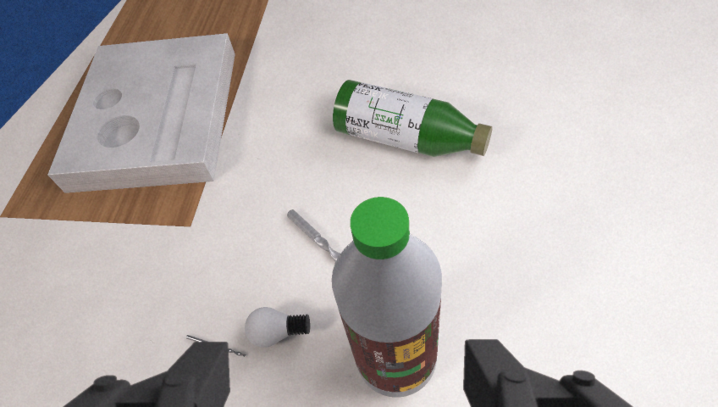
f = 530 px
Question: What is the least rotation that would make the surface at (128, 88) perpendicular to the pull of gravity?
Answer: 0 deg.

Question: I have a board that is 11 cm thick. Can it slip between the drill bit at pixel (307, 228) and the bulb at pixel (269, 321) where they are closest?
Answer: No.

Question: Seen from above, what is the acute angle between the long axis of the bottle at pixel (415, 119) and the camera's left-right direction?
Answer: 23 deg.

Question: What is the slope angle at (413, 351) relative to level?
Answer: 90 deg.

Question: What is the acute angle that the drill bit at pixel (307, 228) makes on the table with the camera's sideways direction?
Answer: 47 deg.

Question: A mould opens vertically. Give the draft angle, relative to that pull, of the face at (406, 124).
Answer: 43 deg.

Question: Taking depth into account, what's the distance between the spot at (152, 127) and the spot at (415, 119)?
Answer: 28 cm.

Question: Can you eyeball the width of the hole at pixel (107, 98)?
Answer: 3 cm.

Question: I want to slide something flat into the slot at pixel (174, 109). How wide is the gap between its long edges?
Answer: 3 cm.

